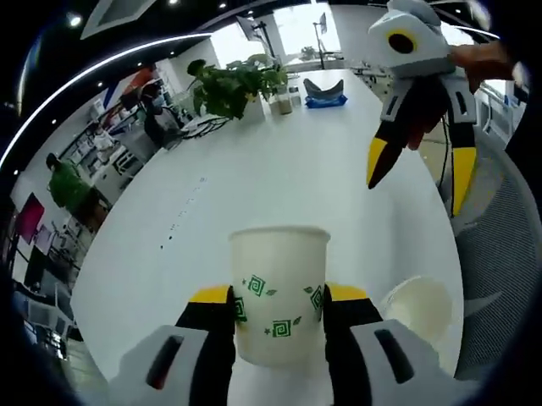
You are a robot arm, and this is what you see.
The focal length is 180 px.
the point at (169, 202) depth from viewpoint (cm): 46.8
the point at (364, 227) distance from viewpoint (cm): 27.3
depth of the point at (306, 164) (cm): 41.7
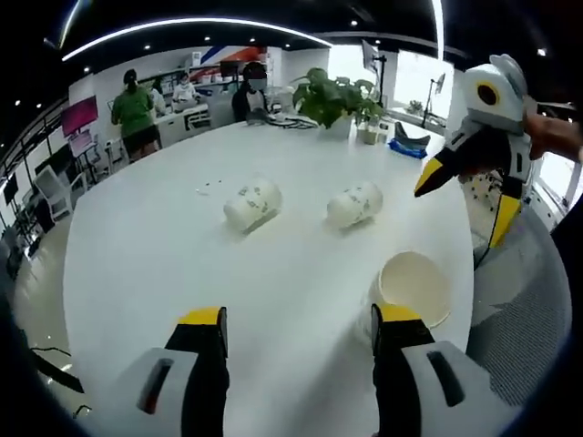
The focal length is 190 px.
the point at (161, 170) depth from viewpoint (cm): 53.8
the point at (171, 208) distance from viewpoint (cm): 37.2
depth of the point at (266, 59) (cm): 449.8
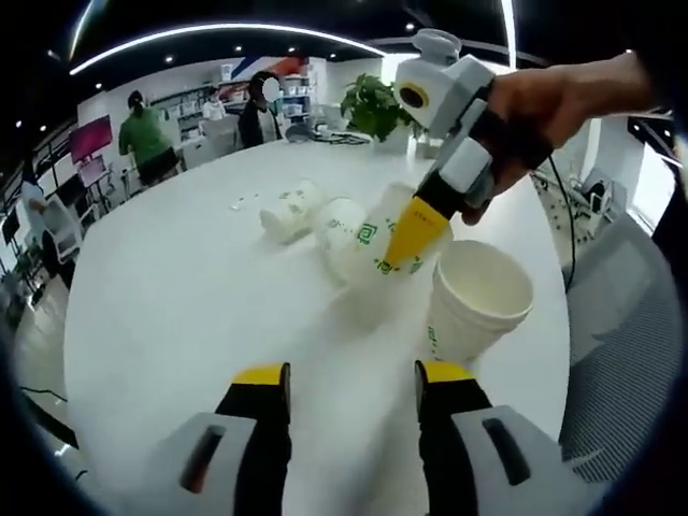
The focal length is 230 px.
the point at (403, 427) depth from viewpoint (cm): 13.3
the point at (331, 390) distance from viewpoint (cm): 15.9
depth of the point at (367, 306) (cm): 22.6
